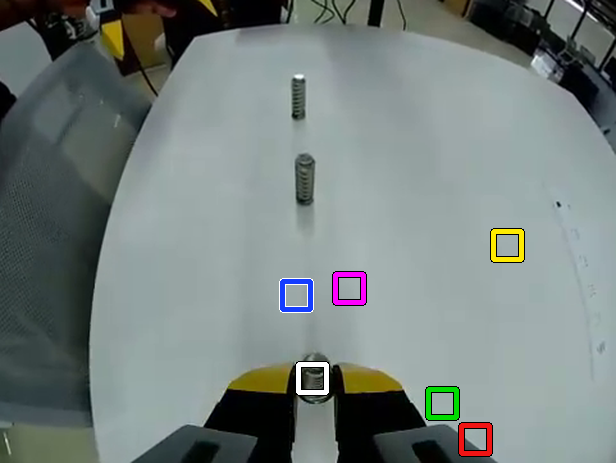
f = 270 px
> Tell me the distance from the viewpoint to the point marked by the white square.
approximately 10.5 cm
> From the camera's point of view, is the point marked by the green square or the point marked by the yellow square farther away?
the point marked by the yellow square
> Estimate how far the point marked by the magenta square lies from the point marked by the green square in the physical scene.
approximately 12.7 cm
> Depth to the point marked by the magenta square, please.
approximately 21.2 cm
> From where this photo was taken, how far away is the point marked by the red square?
approximately 14.8 cm
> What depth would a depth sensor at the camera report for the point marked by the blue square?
approximately 20.9 cm
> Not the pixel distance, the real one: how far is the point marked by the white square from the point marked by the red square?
approximately 18.8 cm
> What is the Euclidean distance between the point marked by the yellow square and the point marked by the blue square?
approximately 22.6 cm
